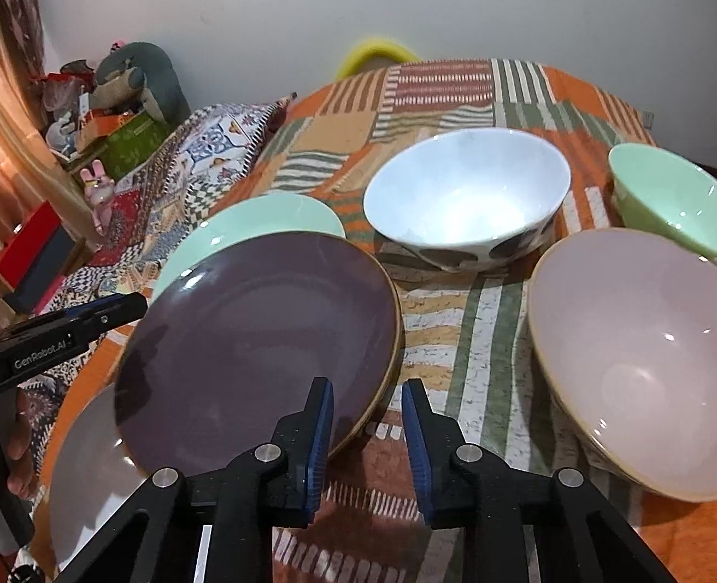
what depth is the spot at pixel (355, 281) at 0.201 m
Give me the range from the camera to the spot at pixel (159, 141). 1.211 m
Measured from the camera, is the spot at pixel (90, 225) farther than the spot at pixel (110, 415)? Write 1 for yes and 0 for no. 1
Give me the range from the camera to the spot at pixel (472, 208). 0.248 m
Tell me if the spot at pixel (323, 221) is beyond 0.6 m from the camera. Write 1 for yes and 0 for no. 0
The spot at pixel (426, 33) — depth? 1.004 m
